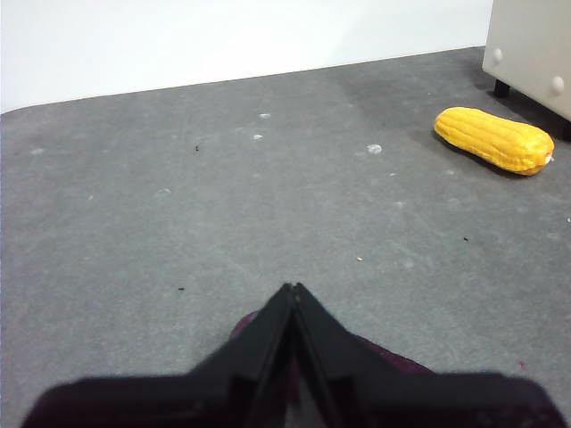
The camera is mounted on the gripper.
How far is the long yellow fruit in front of your fingers, counting only the gripper's forward direction?

25.4cm.

What lateral correction lines the TCP up with the long yellow fruit?

Estimate: 19.7cm to the right.

Measure how far the long yellow fruit sits above or below the gripper's centerline in the wrist view.

Jog 0.1cm up.

